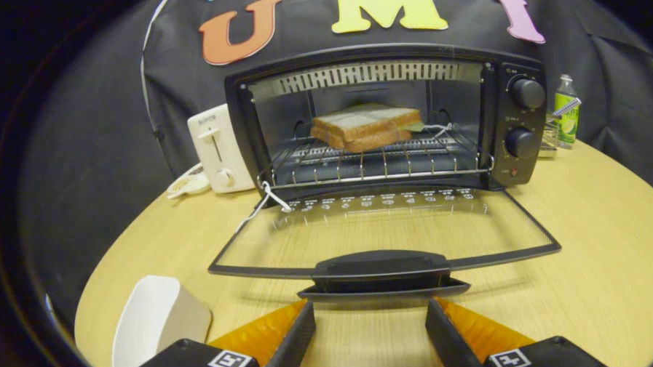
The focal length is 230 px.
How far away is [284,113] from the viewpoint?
0.325m

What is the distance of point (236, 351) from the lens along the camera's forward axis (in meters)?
0.073

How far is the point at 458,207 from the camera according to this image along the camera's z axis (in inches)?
8.79

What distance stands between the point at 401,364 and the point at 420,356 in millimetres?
13

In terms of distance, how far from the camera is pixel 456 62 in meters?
0.169

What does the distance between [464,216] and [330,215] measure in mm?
148

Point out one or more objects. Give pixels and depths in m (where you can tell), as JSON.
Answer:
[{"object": "white shallow dish", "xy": [155, 322]}, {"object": "white slot toaster", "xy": [219, 147], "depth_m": 0.338}, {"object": "wire rack", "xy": [373, 162]}, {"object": "green label", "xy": [565, 111]}]

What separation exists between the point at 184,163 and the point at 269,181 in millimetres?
739

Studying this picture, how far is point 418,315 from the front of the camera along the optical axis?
12.6 cm

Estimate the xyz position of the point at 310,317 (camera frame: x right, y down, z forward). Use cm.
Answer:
(-1.4, 9.6, 12.5)

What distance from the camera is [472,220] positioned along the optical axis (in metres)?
0.198

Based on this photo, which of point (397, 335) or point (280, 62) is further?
point (280, 62)

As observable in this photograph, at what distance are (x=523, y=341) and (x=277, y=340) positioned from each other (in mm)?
120

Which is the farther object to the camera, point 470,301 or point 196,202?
point 196,202

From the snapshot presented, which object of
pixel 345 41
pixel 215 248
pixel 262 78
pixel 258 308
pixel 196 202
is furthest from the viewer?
pixel 345 41

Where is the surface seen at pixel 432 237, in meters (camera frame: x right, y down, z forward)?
(0.096, 0.056, 0.194)

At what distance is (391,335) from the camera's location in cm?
11.7

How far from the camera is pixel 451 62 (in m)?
0.171
